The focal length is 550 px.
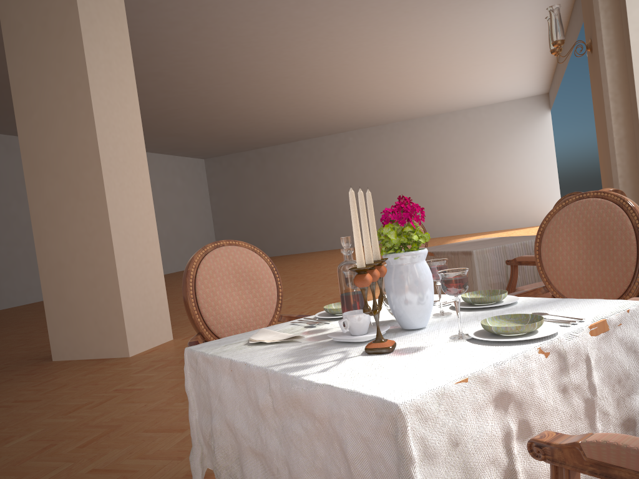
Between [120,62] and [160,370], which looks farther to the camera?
[120,62]

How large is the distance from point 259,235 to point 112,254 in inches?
620

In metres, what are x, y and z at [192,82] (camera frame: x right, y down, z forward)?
(-2.46, -3.18, 10.70)

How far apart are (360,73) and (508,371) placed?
1148cm

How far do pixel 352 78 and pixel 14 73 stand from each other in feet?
26.6

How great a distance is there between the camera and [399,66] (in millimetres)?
11564

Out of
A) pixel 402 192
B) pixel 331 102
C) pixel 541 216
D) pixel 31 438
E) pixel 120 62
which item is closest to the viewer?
pixel 31 438

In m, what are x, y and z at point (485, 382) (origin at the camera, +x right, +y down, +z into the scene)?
(0.26, 0.22, 0.88)

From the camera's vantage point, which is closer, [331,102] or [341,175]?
[331,102]

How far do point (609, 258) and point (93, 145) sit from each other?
4.34 metres

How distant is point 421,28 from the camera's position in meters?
9.35

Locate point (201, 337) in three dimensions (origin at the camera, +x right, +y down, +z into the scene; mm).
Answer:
(-409, 318, 1923)

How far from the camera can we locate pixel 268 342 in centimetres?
132

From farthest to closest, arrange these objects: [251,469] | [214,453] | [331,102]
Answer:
[331,102]
[214,453]
[251,469]

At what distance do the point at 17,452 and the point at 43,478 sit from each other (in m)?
0.49

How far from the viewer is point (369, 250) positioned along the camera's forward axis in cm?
107

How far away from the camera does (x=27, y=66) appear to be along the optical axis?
502 cm

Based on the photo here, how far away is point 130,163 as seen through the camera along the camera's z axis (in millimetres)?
5210

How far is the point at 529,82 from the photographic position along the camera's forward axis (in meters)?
14.9

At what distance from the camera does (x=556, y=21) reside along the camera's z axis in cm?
389

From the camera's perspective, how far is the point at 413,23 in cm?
905

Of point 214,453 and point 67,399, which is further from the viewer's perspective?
point 67,399

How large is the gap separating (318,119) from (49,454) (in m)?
14.4
